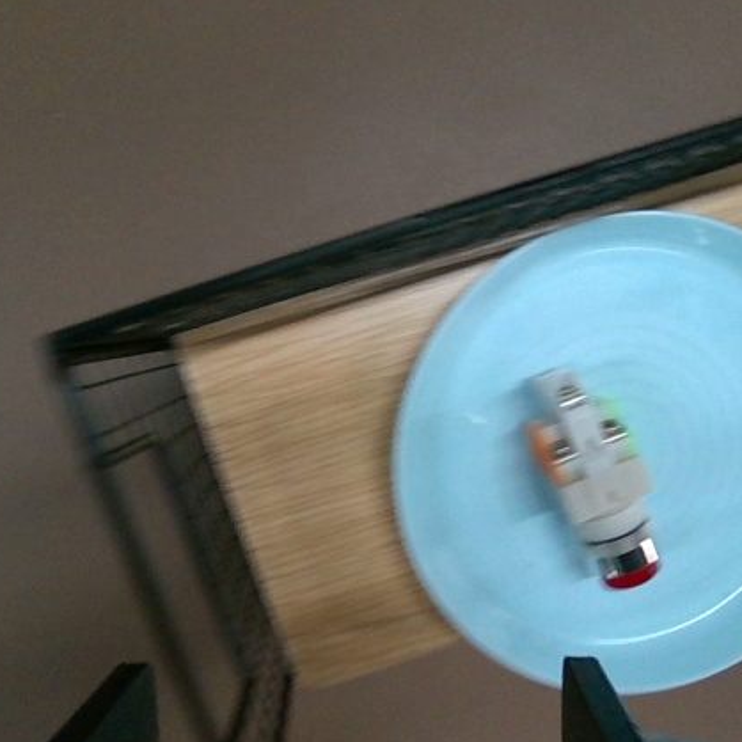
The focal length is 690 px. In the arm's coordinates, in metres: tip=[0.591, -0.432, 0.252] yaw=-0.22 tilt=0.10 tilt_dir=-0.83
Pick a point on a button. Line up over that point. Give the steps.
Button: pixel (592, 483)
Where the gripper would land: (357, 526)
Gap right in the image ≈ 0.085 m
Gap up in the image ≈ 0.024 m
Image right, in the arm's axes = (cos(yaw), sin(yaw)) = (cos(-0.22), sin(-0.22)) = (0.976, -0.218)
Image up, in the arm's axes = (-sin(yaw), cos(yaw)) = (0.218, 0.976)
Move = gap right × image right + gap up × image up = 0.085 × (0.976, -0.218) + 0.024 × (0.218, 0.976) = (0.088, 0.005) m
Goal = tip + move = (0.591, -0.432) + (0.088, 0.005) = (0.679, -0.427) m
Length of the move = √(0.088² + 0.005²) = 0.088 m
Lined up before moving (within 0.02 m)? 0.088 ≥ 0.02, so no
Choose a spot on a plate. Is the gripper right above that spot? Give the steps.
Plate: pixel (721, 338)
Where the gripper would land: (357, 526)
Gap right in the image ≈ 0.142 m
Gap up in the image ≈ 0.075 m
Image right, in the arm's axes = (cos(yaw), sin(yaw)) = (cos(-0.22), sin(-0.22)) = (0.976, -0.218)
Image up, in the arm's axes = (-sin(yaw), cos(yaw)) = (0.218, 0.976)
Move = gap right × image right + gap up × image up = 0.142 × (0.976, -0.218) + 0.075 × (0.218, 0.976) = (0.155, 0.042) m
Goal = tip + move = (0.591, -0.432) + (0.155, 0.042) = (0.746, -0.390) m
Length of the move = √(0.155² + 0.042²) = 0.161 m
Lined up (within 0.02 m)? 0.161 ≥ 0.02, so no
